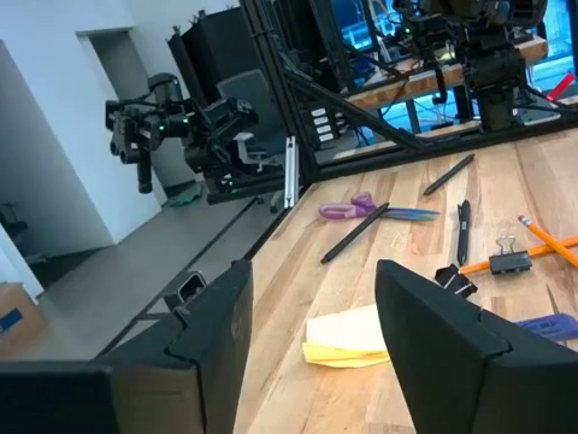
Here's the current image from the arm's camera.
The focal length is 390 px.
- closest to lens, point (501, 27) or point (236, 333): point (236, 333)
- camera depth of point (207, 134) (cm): 98
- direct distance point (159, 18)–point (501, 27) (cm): 469
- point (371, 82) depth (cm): 211
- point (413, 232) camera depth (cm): 50
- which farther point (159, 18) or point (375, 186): point (159, 18)
